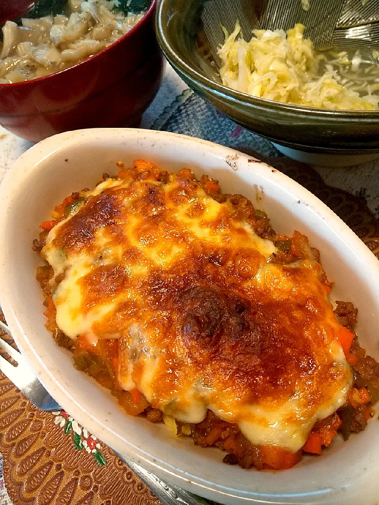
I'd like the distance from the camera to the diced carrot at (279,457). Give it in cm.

23.8 centimeters.

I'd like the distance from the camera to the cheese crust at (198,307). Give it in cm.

25.3 centimeters.

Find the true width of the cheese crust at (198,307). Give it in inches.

3.4 inches.

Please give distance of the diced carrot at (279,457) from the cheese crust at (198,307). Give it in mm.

69 millimeters.

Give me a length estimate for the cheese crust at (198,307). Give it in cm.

14.3 centimeters.

